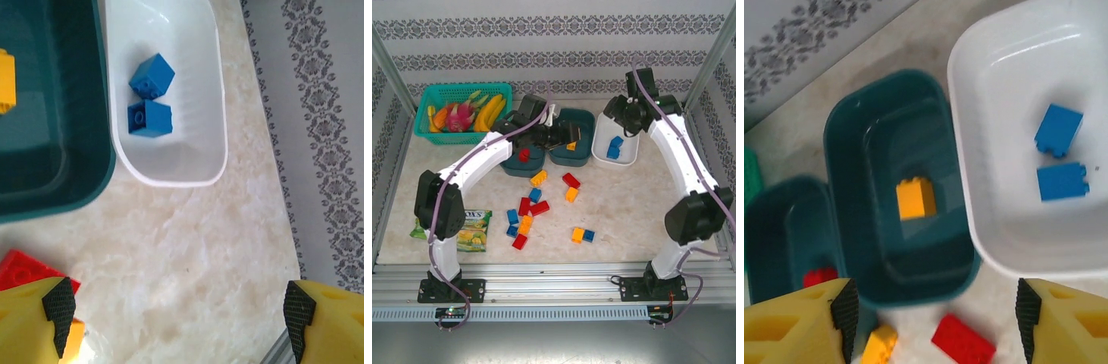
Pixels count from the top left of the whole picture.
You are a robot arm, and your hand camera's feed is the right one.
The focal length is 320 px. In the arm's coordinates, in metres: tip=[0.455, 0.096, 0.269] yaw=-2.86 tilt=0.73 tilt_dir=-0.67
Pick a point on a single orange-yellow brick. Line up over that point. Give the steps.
Single orange-yellow brick: at (916, 198)
Where the gripper would land: (1051, 237)
Error right in the picture ≈ -0.138 m
Error up in the picture ≈ 0.041 m
Picture right, in the arm's axes = (cos(yaw), sin(yaw)) = (cos(-2.86), sin(-2.86)) = (-0.961, -0.278)
Picture up, in the arm's axes = (-sin(yaw), cos(yaw)) = (0.278, -0.961)
Move = error right · picture right + error up · picture up = -0.138 · (-0.961, -0.278) + 0.041 · (0.278, -0.961) = (0.144, -0.001) m
New position = tip + move = (0.455, 0.096) + (0.144, -0.001) = (0.599, 0.095) m
Distance to move = √(0.144² + (-0.001)²) = 0.144 m
Lined up to begin with (within 0.02 m)? 0.144 ≥ 0.02, so no
